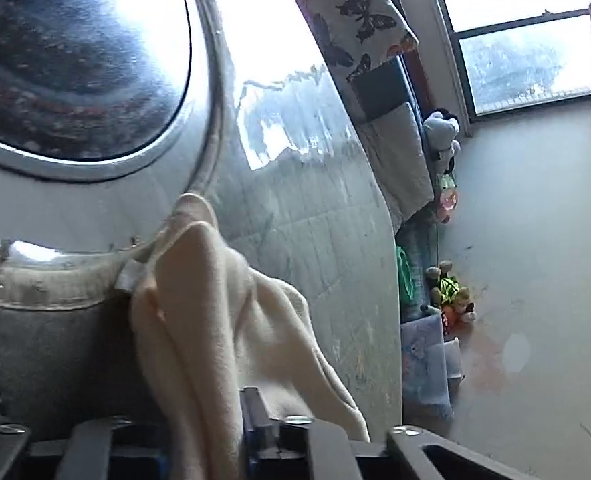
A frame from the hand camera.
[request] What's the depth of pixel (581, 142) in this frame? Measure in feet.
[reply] 9.1 ft
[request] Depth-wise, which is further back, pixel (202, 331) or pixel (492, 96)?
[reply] pixel (492, 96)
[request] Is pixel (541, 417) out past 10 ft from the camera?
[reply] no
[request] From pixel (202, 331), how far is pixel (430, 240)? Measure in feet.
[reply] 8.5 ft
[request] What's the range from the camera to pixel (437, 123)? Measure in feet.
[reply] 7.9 ft
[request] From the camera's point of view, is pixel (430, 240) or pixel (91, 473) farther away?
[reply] pixel (430, 240)
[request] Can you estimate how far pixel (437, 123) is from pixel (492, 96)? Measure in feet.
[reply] 3.3 ft
